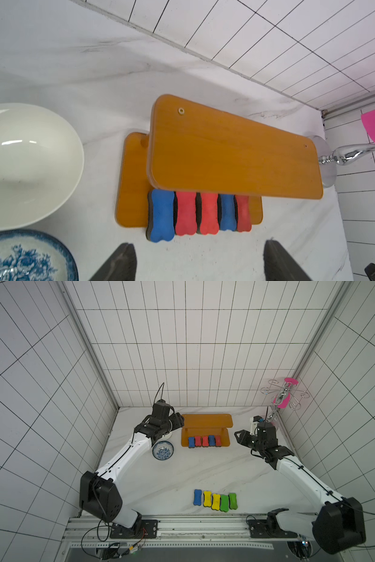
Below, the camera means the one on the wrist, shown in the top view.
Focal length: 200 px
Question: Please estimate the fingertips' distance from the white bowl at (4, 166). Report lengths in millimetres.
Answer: 269 millimetres

